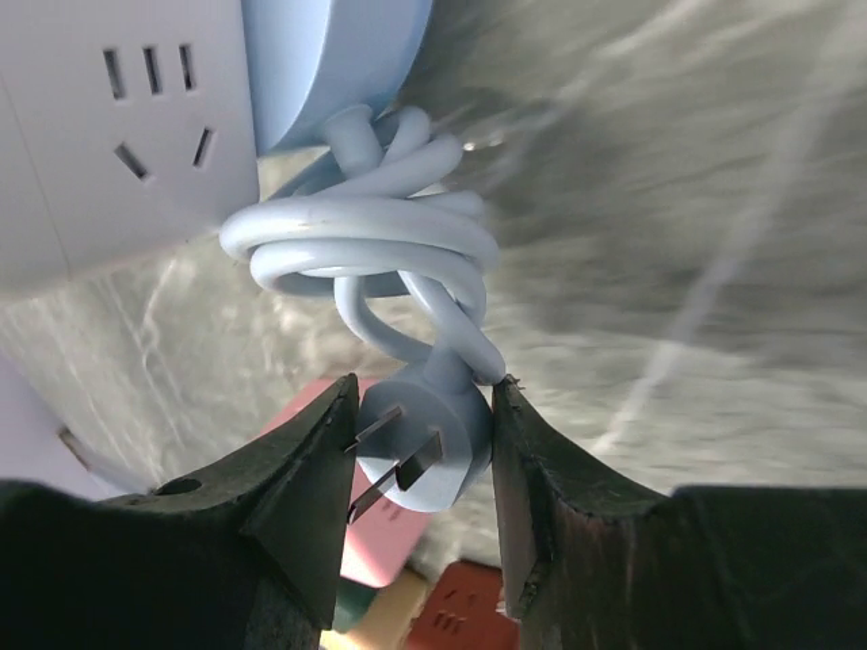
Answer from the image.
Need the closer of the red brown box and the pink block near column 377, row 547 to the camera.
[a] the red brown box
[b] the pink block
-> [b]
